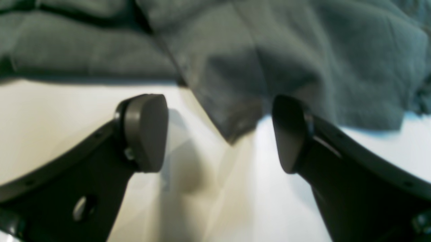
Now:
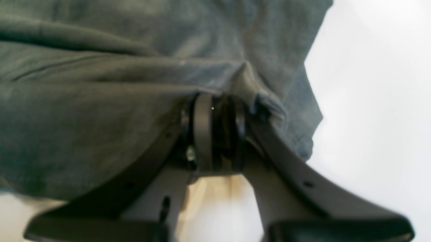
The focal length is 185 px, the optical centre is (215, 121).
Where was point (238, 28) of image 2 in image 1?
out of view
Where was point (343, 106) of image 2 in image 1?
out of view
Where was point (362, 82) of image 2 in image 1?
out of view
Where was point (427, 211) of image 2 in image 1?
out of view
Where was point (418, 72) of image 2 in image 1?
out of view
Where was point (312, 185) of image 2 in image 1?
on the gripper
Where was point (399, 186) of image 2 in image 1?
out of view
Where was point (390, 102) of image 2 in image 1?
out of view
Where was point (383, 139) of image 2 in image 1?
out of view
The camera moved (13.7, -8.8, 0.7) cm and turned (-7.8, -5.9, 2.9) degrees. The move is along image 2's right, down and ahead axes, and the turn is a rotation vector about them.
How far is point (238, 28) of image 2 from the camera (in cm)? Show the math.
In image 1: out of view, so can't triangulate
Estimated depth ≈ 12.4 cm
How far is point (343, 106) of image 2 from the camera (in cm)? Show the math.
In image 1: out of view, so can't triangulate
Estimated depth ≈ 14.3 cm
